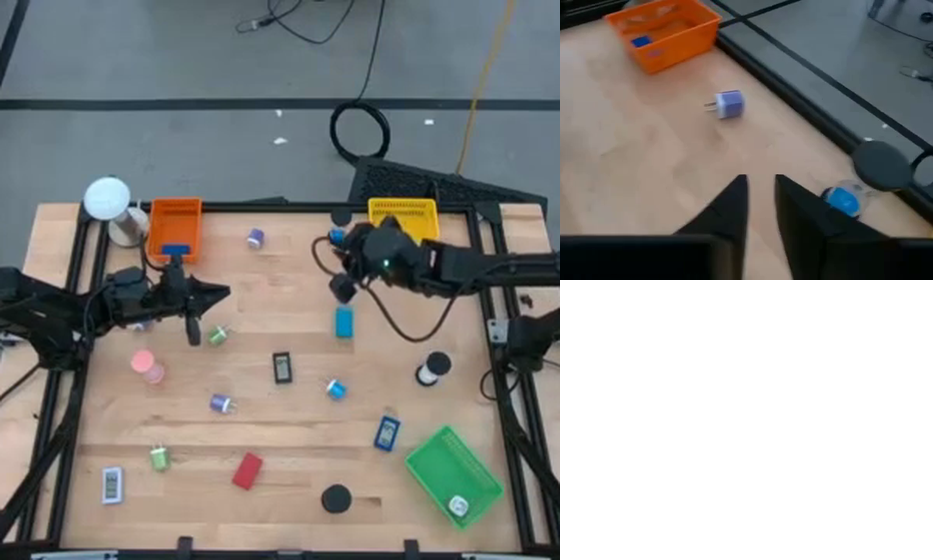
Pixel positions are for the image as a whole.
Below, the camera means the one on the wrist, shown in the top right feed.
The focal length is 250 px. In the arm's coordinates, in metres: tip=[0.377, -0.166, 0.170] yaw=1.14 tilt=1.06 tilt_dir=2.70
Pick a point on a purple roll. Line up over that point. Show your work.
Purple roll: at (728, 104)
Spot straight below the gripper: (743, 276)
Gap right in the picture ≈ -0.018 m
Gap up in the picture ≈ 0.194 m
Picture right, in the arm's axes = (cos(yaw), sin(yaw)) = (cos(1.14), sin(1.14)) = (0.418, 0.909)
Picture up, in the arm's axes = (-sin(yaw), cos(yaw)) = (-0.909, 0.418)
Move = gap right · picture right + gap up · picture up = -0.018 · (0.418, 0.909) + 0.194 · (-0.909, 0.418) = (-0.184, 0.065) m
Target = tip + move = (0.377, -0.166) + (-0.184, 0.065) = (0.193, -0.101) m
Length of the move = √((-0.184)² + 0.065²) = 0.195 m
Lined up before moving (within 0.02 m)? 0.195 ≥ 0.02, so no
